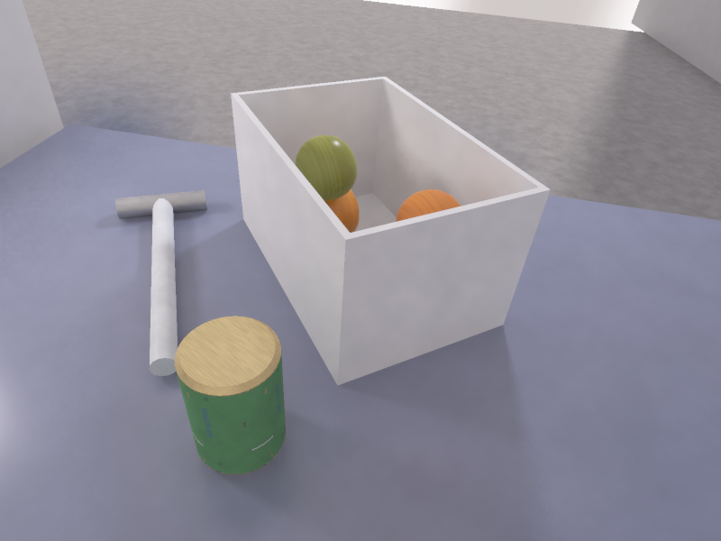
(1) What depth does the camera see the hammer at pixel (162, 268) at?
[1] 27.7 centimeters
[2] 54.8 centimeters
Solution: [2]
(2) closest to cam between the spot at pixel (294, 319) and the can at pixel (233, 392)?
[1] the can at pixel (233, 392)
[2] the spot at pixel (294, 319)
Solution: [1]
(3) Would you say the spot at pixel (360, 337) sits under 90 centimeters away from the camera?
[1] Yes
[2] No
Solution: [1]
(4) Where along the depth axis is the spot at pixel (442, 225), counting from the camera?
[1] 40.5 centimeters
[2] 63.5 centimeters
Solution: [1]
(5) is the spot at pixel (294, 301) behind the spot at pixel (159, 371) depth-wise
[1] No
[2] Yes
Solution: [2]
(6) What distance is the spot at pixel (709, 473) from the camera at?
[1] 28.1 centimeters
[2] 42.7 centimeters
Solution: [2]
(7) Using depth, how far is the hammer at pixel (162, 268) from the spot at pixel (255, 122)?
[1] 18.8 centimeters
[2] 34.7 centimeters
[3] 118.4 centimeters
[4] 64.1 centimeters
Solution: [1]
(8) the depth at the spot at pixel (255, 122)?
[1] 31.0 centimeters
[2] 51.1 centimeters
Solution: [2]
